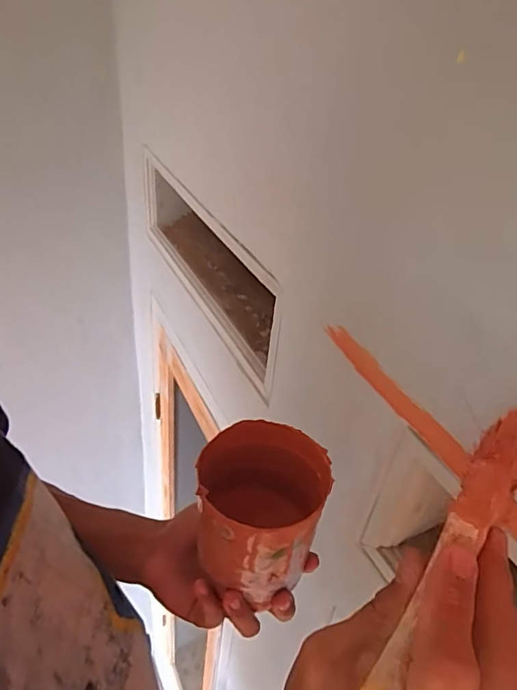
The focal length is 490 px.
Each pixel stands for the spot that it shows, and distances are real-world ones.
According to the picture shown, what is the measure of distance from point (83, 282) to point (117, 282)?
0.218 feet

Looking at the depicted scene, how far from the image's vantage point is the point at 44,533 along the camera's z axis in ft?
0.975

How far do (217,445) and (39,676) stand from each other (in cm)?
16.1

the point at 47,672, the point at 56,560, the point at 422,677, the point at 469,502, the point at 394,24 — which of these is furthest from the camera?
the point at 394,24

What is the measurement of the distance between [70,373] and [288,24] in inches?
31.31

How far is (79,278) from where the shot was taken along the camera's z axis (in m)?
1.007

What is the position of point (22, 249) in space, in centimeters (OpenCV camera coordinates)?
(-45.2, -18.3, 94.3)

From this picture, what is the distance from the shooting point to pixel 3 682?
0.746 ft

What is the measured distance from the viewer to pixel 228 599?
1.160 ft

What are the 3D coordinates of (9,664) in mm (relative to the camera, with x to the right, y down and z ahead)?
(-119, 153, 236)

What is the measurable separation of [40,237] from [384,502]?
0.819m

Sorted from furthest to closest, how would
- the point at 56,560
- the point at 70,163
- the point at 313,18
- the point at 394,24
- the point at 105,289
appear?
the point at 105,289 → the point at 70,163 → the point at 313,18 → the point at 394,24 → the point at 56,560

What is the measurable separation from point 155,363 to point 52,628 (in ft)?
2.454

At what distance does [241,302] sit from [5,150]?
540 mm

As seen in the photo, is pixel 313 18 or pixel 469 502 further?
pixel 313 18

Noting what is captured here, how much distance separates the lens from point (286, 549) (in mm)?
320

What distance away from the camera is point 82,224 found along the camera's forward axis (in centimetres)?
95.2

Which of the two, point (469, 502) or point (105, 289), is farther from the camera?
point (105, 289)

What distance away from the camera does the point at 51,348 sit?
1.055m

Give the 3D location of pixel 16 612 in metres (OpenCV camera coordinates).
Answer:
(-0.127, 0.139, 0.257)

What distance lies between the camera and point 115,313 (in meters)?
1.058

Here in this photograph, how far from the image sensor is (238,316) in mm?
667

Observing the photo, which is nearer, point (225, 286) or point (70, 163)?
point (225, 286)
